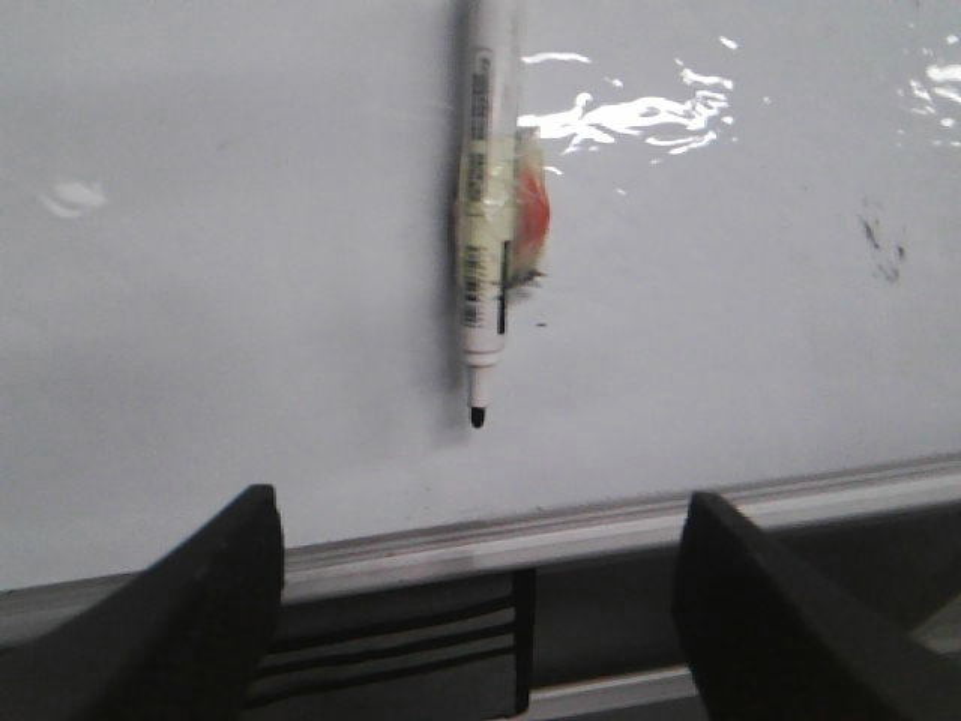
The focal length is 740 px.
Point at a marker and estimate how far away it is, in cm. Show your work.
Position in the image: (488, 150)
Opposite edges: (458, 213), (516, 214)
Size in the image = sqrt((516 - 458)^2 + (214 - 213)^2) = 58 px
Actual size ≈ 1.6 cm
Distance from the camera = focal length * actual size / size in the image = 740 * 1.6 / 58 = 20.4 cm
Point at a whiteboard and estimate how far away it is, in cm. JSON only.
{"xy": [228, 171], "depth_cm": 21.8}
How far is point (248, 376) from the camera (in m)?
0.234
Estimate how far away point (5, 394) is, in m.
0.227
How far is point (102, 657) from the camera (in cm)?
6.7
